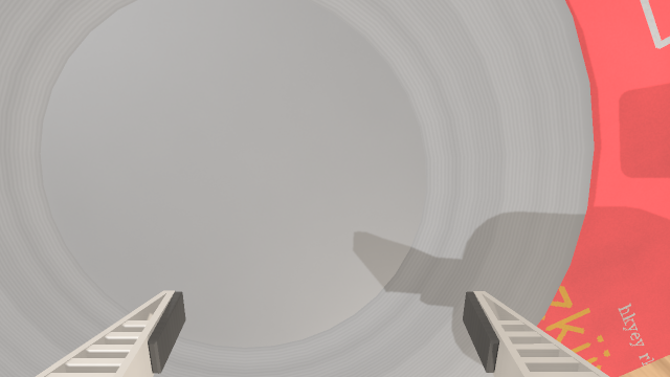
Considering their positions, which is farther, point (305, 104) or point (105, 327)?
point (105, 327)

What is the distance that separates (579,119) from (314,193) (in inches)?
3.69

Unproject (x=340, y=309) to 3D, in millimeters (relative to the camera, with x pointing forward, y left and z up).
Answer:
(191, -2, -50)

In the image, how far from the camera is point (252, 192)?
0.570 ft

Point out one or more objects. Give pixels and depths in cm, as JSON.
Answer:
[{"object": "plate", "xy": [287, 177], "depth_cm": 17.2}]

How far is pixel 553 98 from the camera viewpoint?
0.150m

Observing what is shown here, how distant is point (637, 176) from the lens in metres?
0.178

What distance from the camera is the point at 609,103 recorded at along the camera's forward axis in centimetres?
16.9

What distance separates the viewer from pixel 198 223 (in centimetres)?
17.8

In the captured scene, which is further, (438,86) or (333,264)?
(333,264)

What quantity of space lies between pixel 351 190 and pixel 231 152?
0.046 meters

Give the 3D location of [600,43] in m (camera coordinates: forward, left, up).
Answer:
(0.162, -0.093, 0.051)

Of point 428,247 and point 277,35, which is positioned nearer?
point 277,35

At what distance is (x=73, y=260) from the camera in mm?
182

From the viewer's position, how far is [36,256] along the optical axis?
0.177m

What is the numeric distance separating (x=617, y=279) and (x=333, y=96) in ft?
0.462

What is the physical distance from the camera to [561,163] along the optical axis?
156 millimetres

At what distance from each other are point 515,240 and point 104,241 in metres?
0.156
